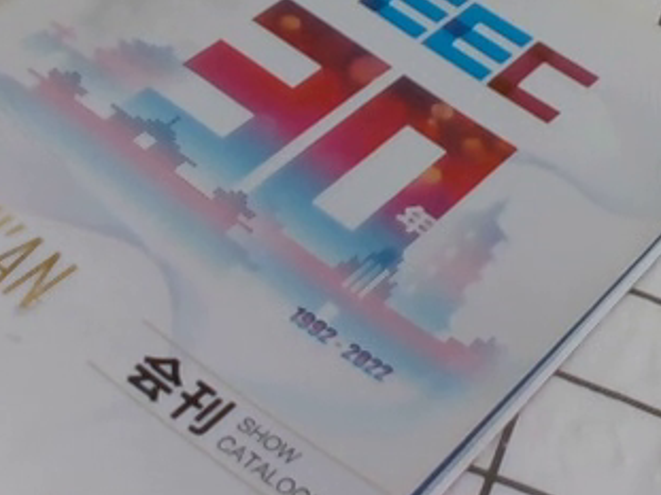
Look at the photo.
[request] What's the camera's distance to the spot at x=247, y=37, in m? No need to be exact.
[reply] 0.44 metres
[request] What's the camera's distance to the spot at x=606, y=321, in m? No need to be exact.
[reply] 0.38 metres
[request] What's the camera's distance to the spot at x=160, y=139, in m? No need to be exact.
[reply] 0.40 metres
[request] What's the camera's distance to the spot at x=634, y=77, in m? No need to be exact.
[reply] 0.45 metres
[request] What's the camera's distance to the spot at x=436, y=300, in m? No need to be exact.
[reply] 0.37 metres
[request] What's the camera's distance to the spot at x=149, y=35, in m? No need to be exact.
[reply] 0.43 metres
